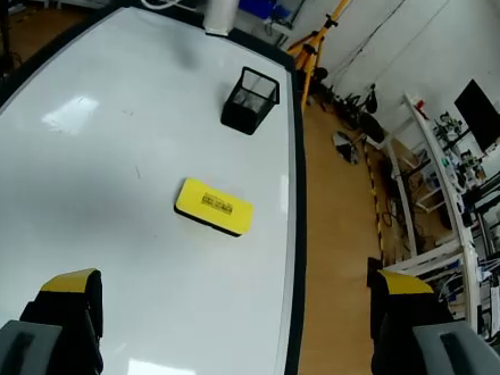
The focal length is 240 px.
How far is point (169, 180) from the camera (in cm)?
35.4
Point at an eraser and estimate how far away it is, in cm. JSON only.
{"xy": [213, 207], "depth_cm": 33.2}
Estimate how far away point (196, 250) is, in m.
0.314
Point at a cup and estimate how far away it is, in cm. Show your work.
Pixel: (250, 101)
Edge pixels: (231, 92), (268, 112)
Size in pixels = sqrt((268 - 231)**2 + (112 - 92)**2) = 42 px
Actual size ~ 7.6 cm
Depth = focal length * actual size / size in pixels = 240 * 7.6 / 42 = 43.4 cm
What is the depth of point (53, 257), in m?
0.222
